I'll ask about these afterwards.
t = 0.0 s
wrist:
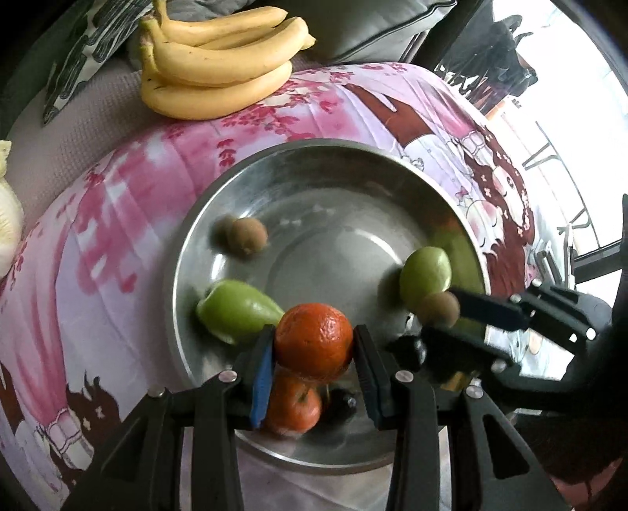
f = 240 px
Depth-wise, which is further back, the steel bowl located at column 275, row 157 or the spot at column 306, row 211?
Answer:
spot at column 306, row 211
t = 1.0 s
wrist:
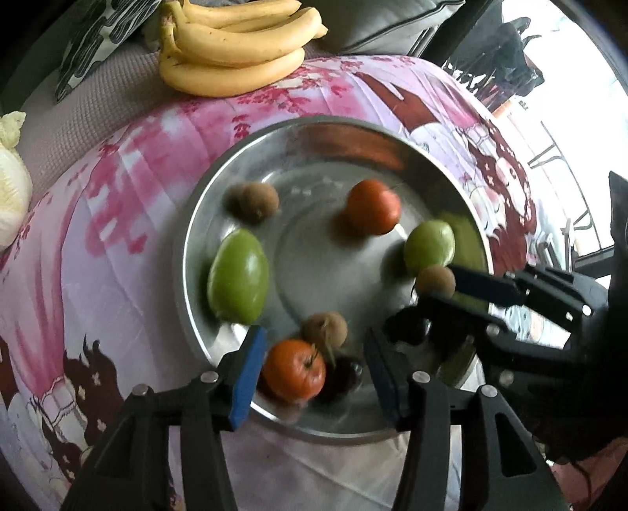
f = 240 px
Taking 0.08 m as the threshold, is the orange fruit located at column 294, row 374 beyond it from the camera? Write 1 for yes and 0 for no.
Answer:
1
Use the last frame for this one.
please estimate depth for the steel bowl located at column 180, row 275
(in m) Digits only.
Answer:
0.122
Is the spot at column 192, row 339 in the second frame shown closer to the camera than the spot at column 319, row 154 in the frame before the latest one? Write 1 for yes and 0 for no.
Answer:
1
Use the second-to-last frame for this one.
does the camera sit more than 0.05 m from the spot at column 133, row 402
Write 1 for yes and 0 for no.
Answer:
1
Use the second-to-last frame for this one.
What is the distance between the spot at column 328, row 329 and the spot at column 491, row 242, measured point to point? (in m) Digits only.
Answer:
0.237
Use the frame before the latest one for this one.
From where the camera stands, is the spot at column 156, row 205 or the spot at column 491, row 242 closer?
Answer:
spot at column 156, row 205
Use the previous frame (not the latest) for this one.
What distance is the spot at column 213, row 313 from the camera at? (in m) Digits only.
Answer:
0.124
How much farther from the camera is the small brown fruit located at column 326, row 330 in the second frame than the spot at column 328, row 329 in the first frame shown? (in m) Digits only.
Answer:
0.038
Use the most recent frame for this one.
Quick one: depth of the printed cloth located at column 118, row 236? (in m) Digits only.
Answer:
0.138
